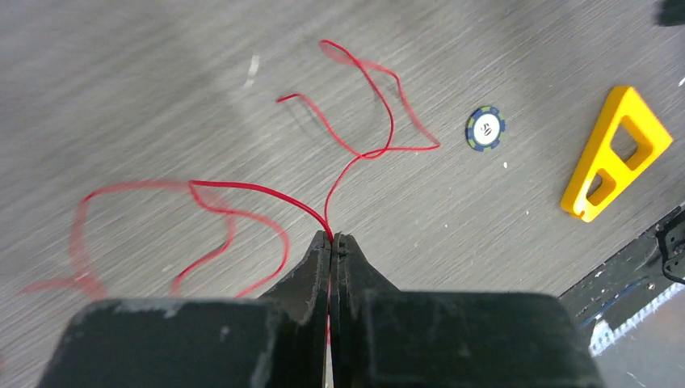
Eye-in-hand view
Query: After a pan to centre the yellow plastic triangle that goes twice as far as needed, on which side of centre does the yellow plastic triangle end up, left or right?
[A] left
[B] right
Result: [A]
Query: After trading the spots of the yellow plastic triangle and the small round chip @ column 486, row 120, which way would the yellow plastic triangle have moved in the picture, right or left?
[A] left
[B] right
Result: [A]
